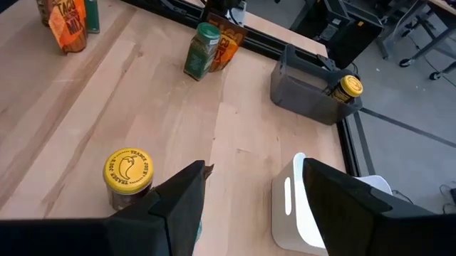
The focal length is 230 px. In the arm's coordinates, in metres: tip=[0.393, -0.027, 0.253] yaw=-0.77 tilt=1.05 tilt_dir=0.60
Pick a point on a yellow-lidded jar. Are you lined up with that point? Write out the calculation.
Yellow-lidded jar: pixel (129, 166)
Spot straight below the gripper: (171, 254)
Offset right in the picture ≈ -0.070 m
Offset up in the picture ≈ 0.062 m
Picture right, in the arm's axes = (cos(yaw), sin(yaw)) = (cos(-0.77), sin(-0.77)) = (0.718, -0.696)
Picture up, in the arm's axes = (-sin(yaw), cos(yaw)) = (0.696, 0.718)
Move = offset right · picture right + offset up · picture up = -0.070 · (0.718, -0.696) + 0.062 · (0.696, 0.718) = (-0.007, 0.093) m
Target = tip + move = (0.393, -0.027) + (-0.007, 0.093) = (0.386, 0.066) m
Length of the move = √((-0.007)² + 0.093²) = 0.093 m
Lined up (within 0.02 m)? 0.093 ≥ 0.02, so no
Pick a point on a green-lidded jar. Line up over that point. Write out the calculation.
Green-lidded jar: pixel (206, 38)
Spot straight below the gripper: (171, 254)
Offset right in the picture ≈ -0.006 m, after correcting for the viewing angle (in raw pixels, the point is right of the landing spot)
Offset up in the picture ≈ 0.323 m
Picture right, in the arm's axes = (cos(yaw), sin(yaw)) = (cos(-0.77), sin(-0.77)) = (0.718, -0.696)
Picture up, in the arm's axes = (-sin(yaw), cos(yaw)) = (0.696, 0.718)
Move = offset right · picture right + offset up · picture up = -0.006 · (0.718, -0.696) + 0.323 · (0.696, 0.718) = (0.220, 0.236) m
Target = tip + move = (0.393, -0.027) + (0.220, 0.236) = (0.613, 0.209) m
Length of the move = √(0.220² + 0.236²) = 0.323 m
Lined up to begin with (within 0.02 m)? 0.323 ≥ 0.02, so no
